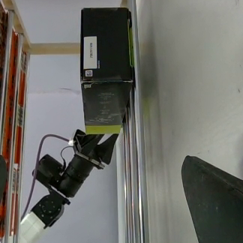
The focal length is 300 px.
Is the black box at pixel <106, 64> still farther away than 9.8 cm along the line the tool tip is pointing? Write 1 for yes and 0 for no. -> 1
State whether the black box at pixel <106, 64> appears left or right of the gripper. -> right
